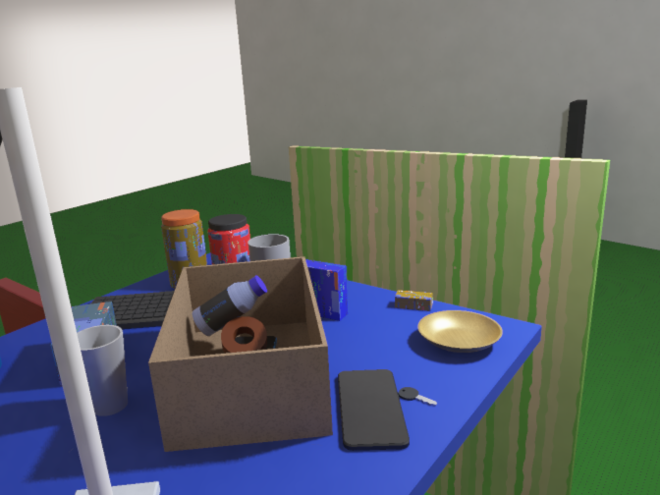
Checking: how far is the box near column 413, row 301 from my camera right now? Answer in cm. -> 94.6
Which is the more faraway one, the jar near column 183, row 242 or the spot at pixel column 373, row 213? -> spot at pixel column 373, row 213
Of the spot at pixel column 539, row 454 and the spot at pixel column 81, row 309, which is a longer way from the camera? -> spot at pixel column 539, row 454
